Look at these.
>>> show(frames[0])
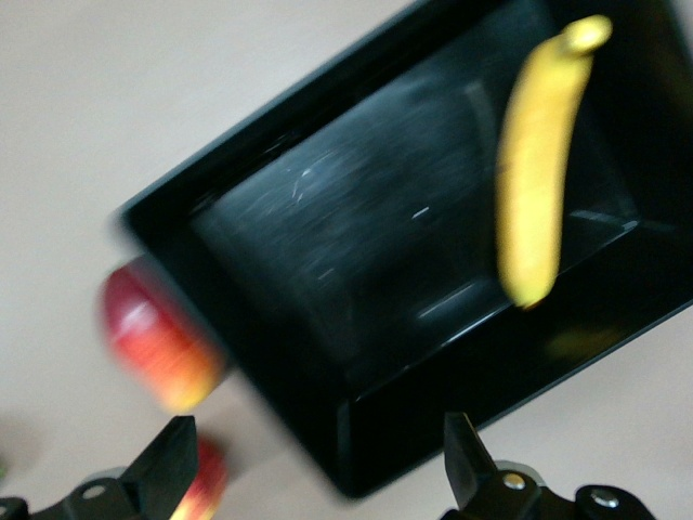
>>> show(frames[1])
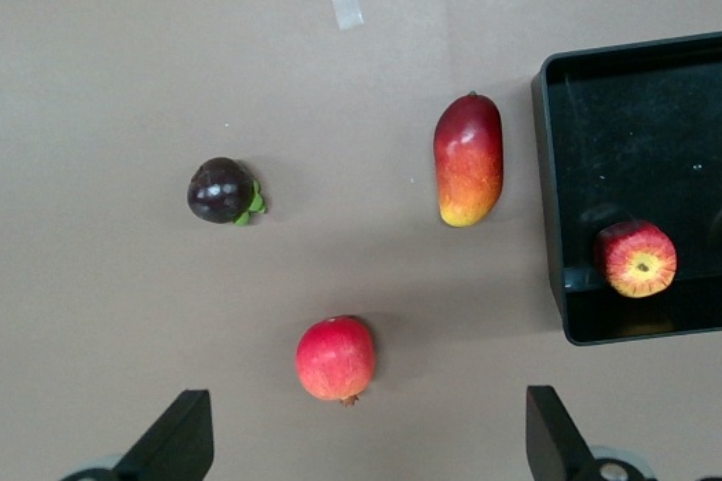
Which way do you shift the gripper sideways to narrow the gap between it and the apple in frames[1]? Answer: right
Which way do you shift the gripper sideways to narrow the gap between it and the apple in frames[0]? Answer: left
